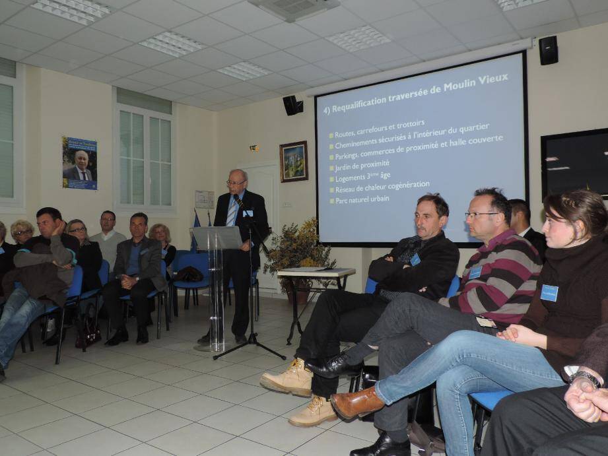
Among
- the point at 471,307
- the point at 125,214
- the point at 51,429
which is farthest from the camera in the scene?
the point at 125,214

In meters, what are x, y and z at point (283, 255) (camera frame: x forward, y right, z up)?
(6.16, -0.28, -0.38)

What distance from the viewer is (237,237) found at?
3.51 m

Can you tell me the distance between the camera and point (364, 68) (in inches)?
226

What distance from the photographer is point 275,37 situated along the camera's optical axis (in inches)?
191

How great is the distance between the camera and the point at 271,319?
5.25m

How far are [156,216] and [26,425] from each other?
15.6ft

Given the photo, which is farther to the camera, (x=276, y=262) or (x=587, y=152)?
(x=276, y=262)

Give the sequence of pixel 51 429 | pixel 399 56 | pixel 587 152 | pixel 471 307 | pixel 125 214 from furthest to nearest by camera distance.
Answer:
pixel 125 214, pixel 399 56, pixel 587 152, pixel 51 429, pixel 471 307

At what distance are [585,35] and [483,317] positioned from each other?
13.7ft

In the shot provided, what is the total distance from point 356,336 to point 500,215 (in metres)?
0.96

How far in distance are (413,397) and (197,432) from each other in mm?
1087

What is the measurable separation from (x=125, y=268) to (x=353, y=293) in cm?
288

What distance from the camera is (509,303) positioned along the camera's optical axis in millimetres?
1873

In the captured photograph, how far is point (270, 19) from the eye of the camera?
14.6ft

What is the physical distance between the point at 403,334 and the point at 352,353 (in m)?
0.28

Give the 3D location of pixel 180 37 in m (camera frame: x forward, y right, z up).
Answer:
(4.97, -1.38, 2.13)

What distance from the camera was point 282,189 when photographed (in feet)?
22.9

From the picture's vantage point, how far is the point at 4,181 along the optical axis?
5312 millimetres

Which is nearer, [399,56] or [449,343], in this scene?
[449,343]

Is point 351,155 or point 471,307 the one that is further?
point 351,155

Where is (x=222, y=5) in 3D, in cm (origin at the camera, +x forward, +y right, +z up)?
(418, -77, 209)

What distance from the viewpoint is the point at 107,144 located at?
625 cm
